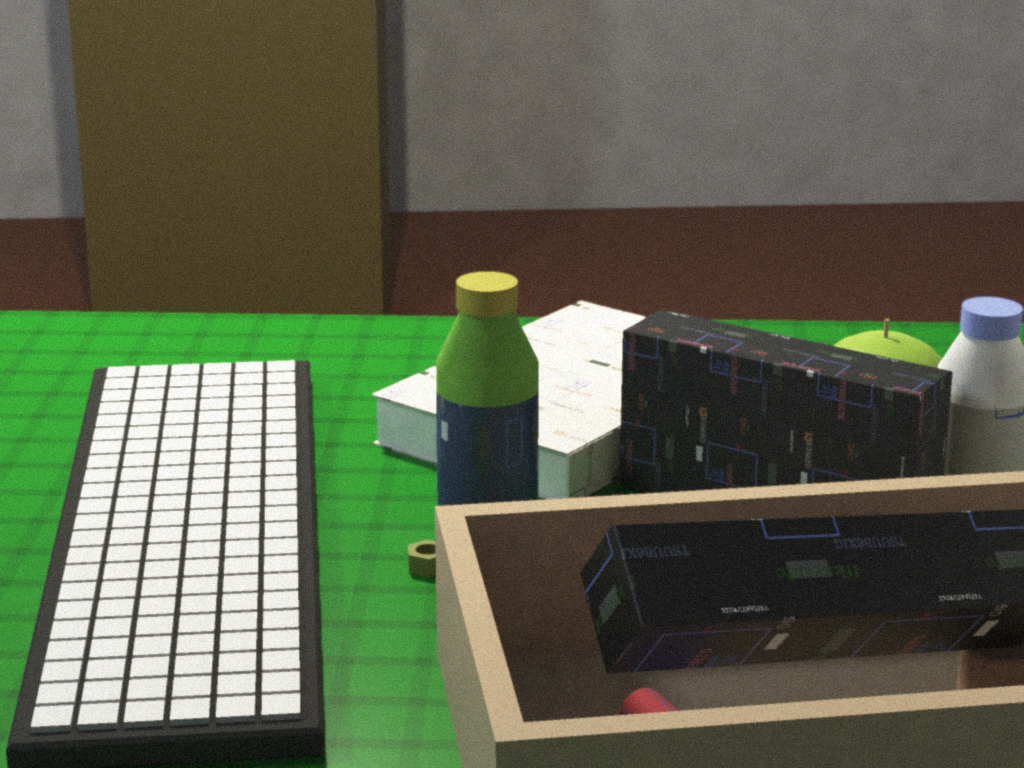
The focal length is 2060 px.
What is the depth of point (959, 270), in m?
3.436
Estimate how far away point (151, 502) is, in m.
1.066
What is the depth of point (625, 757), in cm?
74.4
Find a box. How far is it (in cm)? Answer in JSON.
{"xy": [770, 410], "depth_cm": 105.1}
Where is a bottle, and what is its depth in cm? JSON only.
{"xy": [986, 390], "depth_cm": 103.9}
